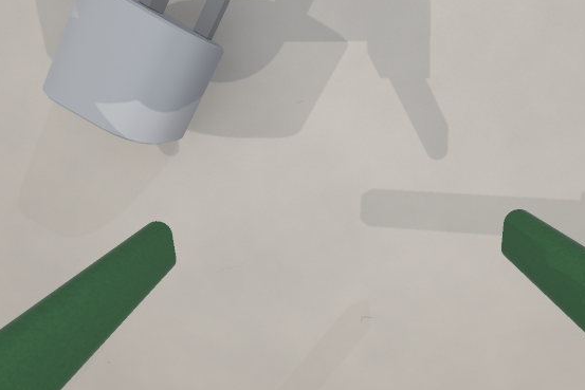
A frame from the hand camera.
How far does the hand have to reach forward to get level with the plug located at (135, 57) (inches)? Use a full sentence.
Along the tool axis, the plug located at (135, 57) sits beyond the tool tip by 0.4 inches.
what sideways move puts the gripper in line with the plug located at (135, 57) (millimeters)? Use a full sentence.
The sideways correction needed to align the end effector with the plug located at (135, 57) is 65 millimeters left.
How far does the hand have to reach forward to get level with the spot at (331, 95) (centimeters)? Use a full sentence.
Measured along the approach axis, the fingertips are short of the spot at (331, 95) by 4.4 centimeters.
